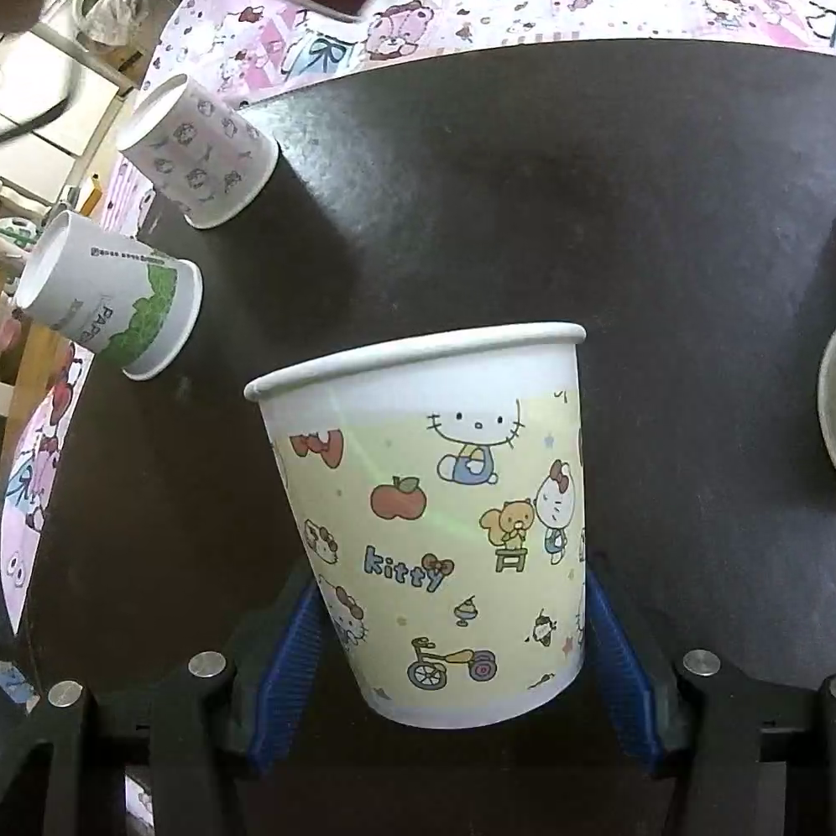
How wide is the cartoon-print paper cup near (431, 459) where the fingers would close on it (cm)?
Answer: 5.3 centimetres.
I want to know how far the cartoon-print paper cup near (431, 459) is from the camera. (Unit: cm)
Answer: 8.0 centimetres.
